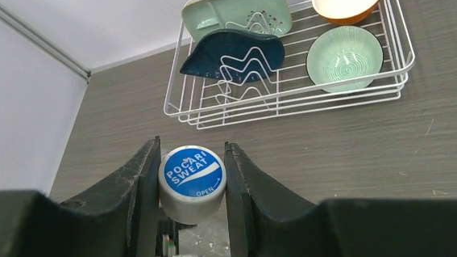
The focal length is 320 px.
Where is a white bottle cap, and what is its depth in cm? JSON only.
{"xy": [193, 172], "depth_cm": 13.0}
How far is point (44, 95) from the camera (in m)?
0.95
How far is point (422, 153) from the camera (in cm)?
44.2
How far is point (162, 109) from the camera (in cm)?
76.9
